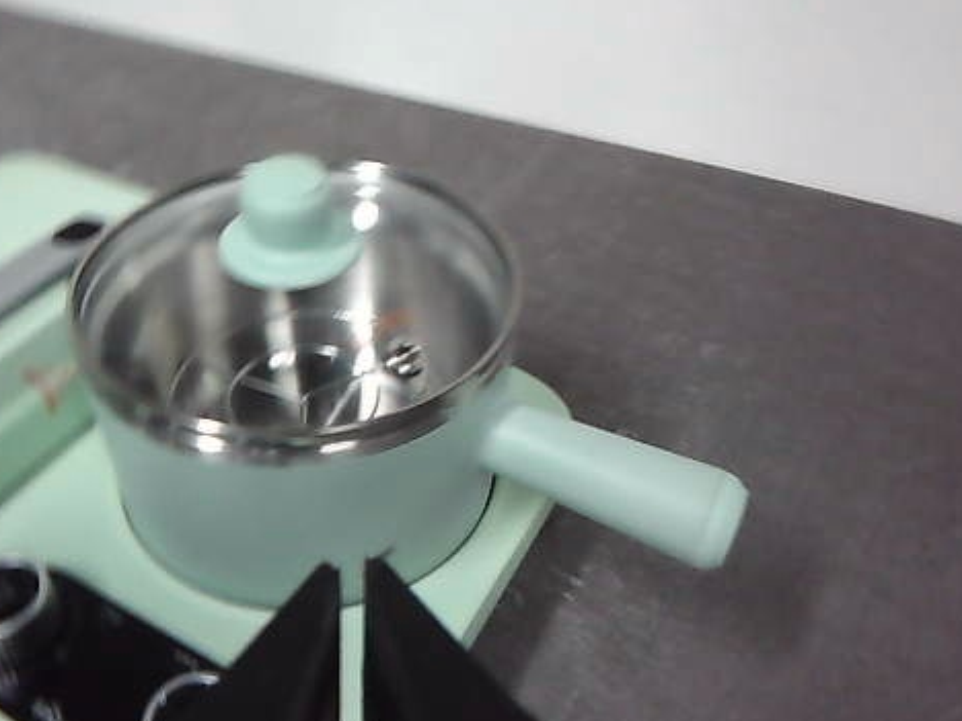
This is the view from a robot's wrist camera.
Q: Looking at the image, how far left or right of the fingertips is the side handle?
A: 0.085 m right
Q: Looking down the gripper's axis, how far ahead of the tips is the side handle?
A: about 0.158 m
